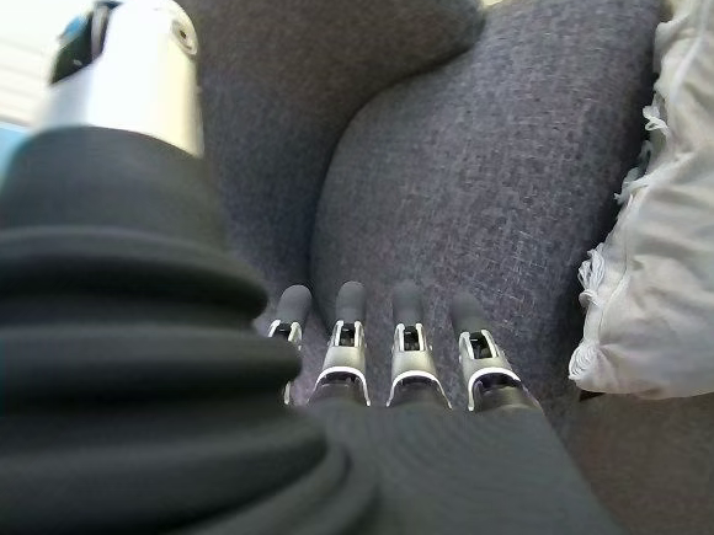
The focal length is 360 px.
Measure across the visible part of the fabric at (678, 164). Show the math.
True size ≈ 33.3 cm
Edge pixels: (678, 6), (678, 395)
Size in the image = 395 − 6 = 389 px
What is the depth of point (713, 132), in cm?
27.3
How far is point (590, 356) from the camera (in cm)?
32.5
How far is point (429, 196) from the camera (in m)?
0.475
